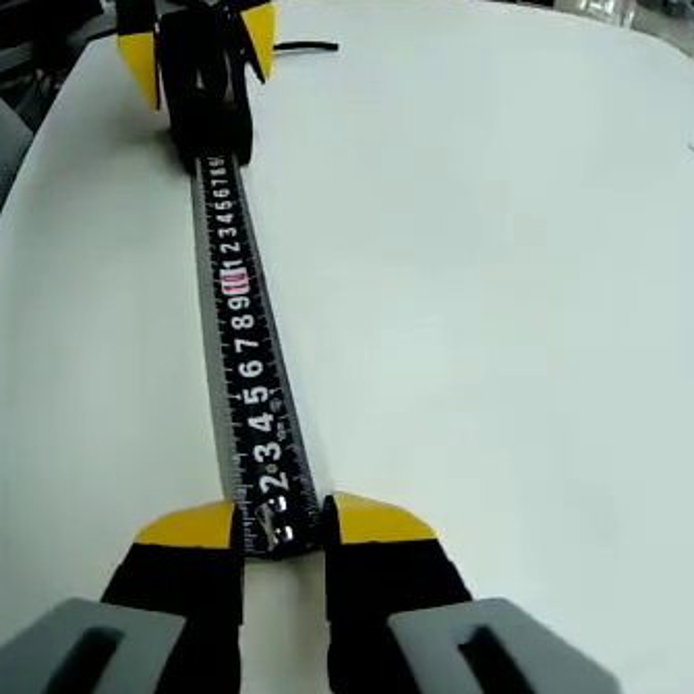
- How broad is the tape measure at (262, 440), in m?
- around 0.026 metres
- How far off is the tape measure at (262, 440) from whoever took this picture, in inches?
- around 5.1 inches
